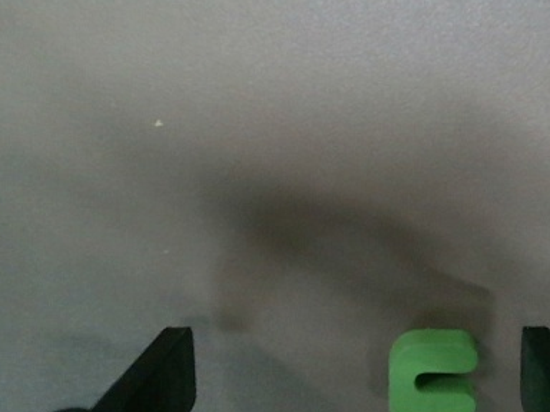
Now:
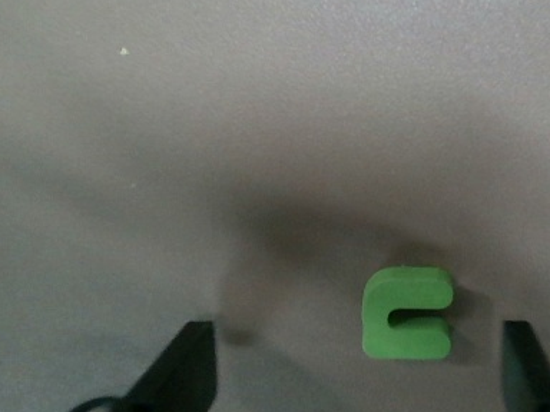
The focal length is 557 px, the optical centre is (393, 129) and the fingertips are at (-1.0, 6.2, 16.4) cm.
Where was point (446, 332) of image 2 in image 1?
[470, 393]
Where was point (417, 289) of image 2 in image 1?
[443, 354]
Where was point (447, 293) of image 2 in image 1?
[471, 357]
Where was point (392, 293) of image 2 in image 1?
[418, 358]
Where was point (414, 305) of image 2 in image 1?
[440, 369]
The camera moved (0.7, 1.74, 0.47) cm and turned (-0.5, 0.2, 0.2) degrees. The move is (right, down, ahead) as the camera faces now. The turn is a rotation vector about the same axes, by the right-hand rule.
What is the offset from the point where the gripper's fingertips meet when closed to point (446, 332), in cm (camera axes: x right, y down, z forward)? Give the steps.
In image 1: (470, 393)
Lens distortion: small
Corrected for the turn = (470, 393) rotated by (0.5, -0.2, -0.2) degrees = (469, 387)
Disparity in y = 387 - 332 = 55 px
Pixels from centre = 387 - 129 = 258 px
Depth = (focal length * move down - pixels from centre * move ahead) / disparity = (557 * 1.74 - 258 * 0.47) / 55 = (969.18 - 121.26) / 55 = 847.92 / 55 = 15.4 cm
Right of the camera = (x - centre x) * depth / focal length = (446 - 393) * 15.4 / 557 = 1.5 cm
Down from the camera = (y - centre y) * depth / focal length = (332 - 129) * 15.4 / 557 = 5.6 cm
From the fingertips = (right, down, depth) - fingertips = (1.5, 5.6, 15.4) - (-1.0, 6.2, 16.4) = (2.5, -0.6, -1.0) cm
Would the fingertips close on that exact spot? maybe
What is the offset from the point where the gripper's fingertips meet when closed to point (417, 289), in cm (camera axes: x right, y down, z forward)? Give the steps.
In image 1: (443, 354)
Lens distortion: small
Corrected for the turn = (443, 354) rotated by (0.5, -0.2, -0.2) degrees = (442, 348)
Disparity in y = 348 - 289 = 59 px
Pixels from centre = 348 - 129 = 219 px
Depth = (focal length * move down - pixels from centre * move ahead) / disparity = (557 * 1.74 - 219 * 0.47) / 59 = (969.18 - 102.93) / 59 = 866.25 / 59 = 14.7 cm
Right of the camera = (x - centre x) * depth / focal length = (417 - 393) * 14.7 / 557 = 0.6 cm
Down from the camera = (y - centre y) * depth / focal length = (289 - 129) * 14.7 / 557 = 4.2 cm
From the fingertips = (right, down, depth) - fingertips = (0.6, 4.2, 14.7) - (-1.0, 6.2, 16.4) = (1.6, -2.0, -1.7) cm
Would the fingertips close on that exact spot? no
